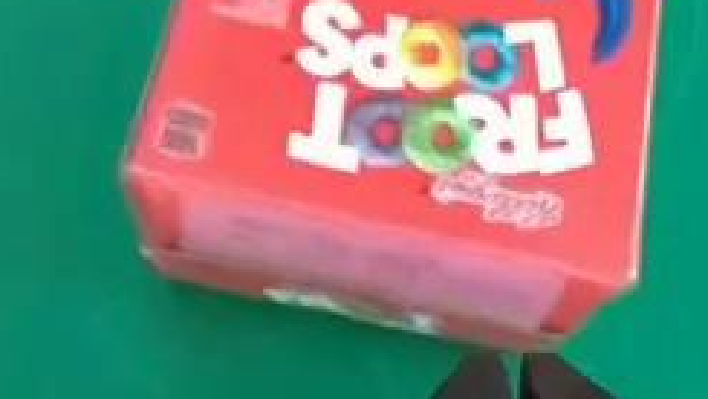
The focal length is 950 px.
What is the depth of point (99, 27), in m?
0.175
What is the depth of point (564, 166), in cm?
13.8
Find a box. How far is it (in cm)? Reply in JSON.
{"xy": [385, 166], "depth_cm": 13.2}
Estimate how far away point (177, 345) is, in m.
0.159
